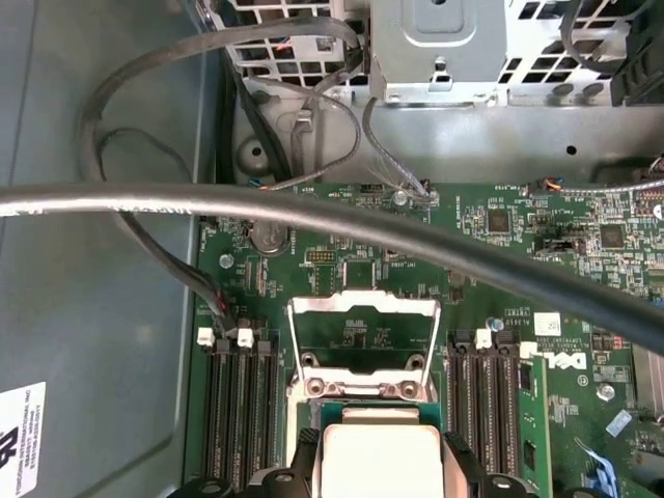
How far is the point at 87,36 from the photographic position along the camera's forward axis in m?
0.135

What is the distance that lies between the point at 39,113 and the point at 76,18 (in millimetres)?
38

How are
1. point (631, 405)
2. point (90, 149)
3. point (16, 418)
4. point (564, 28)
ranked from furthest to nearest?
point (631, 405)
point (564, 28)
point (90, 149)
point (16, 418)

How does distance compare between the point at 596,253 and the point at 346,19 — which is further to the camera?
the point at 596,253

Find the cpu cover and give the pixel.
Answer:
[363,303]

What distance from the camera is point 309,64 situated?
0.224 m

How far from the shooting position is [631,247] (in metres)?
0.211

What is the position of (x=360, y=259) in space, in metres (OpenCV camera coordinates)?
(0.015, 0.003, 0.220)

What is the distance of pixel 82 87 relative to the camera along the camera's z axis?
5.23 inches

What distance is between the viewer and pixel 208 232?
22.8cm

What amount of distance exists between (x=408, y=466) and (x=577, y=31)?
20.6cm

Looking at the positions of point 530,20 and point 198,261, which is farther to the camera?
point 198,261

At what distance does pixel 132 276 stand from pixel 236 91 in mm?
147

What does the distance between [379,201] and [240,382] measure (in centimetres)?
12.1

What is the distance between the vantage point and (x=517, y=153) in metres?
0.238

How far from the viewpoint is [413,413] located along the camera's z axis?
5.90 inches

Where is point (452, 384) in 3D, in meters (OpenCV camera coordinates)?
(0.060, 0.065, 0.204)

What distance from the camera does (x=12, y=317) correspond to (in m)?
0.108
